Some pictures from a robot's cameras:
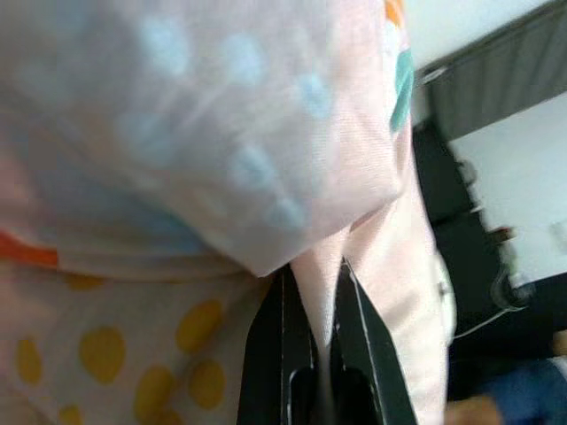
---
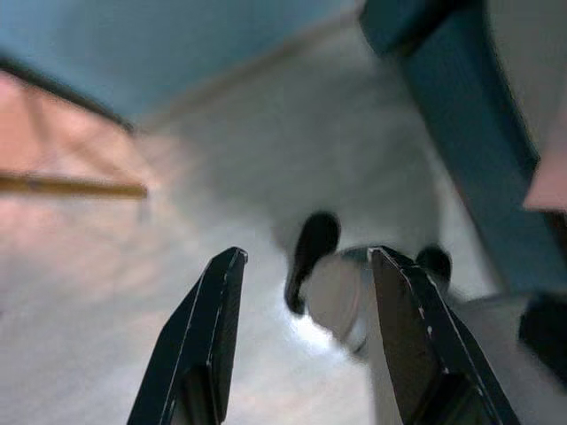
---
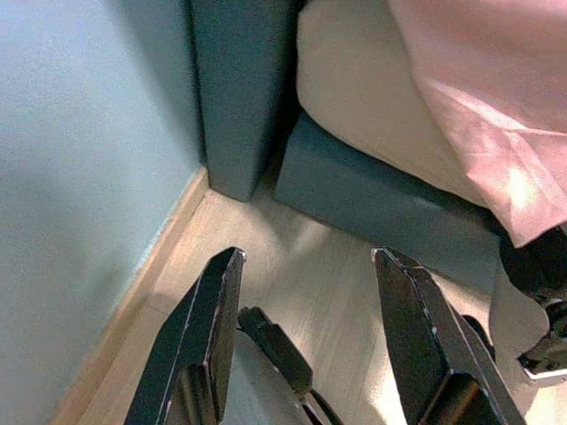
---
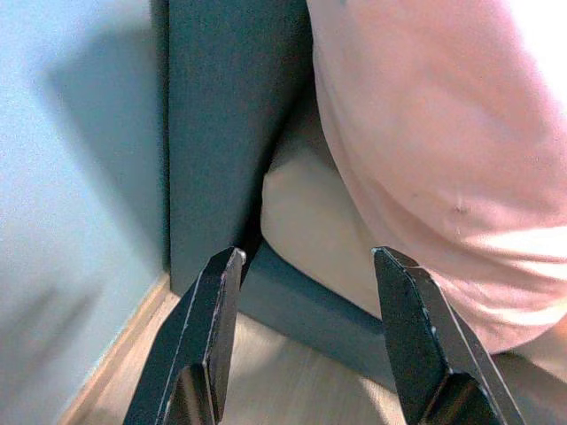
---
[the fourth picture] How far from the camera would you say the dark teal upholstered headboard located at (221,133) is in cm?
30.4
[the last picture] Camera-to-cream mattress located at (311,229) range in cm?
37.0
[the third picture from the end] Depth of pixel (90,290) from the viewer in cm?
62.7
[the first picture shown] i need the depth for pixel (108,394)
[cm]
9.8
